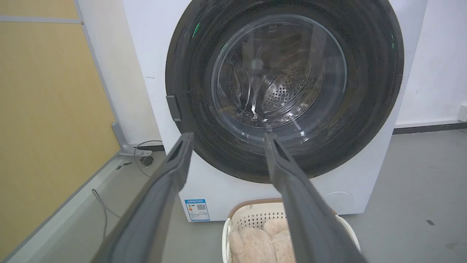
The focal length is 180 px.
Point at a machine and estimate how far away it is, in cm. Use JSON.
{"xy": [289, 68], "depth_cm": 42.8}
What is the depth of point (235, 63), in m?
0.419
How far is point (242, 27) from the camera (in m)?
0.359
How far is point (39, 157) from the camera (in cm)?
64.4
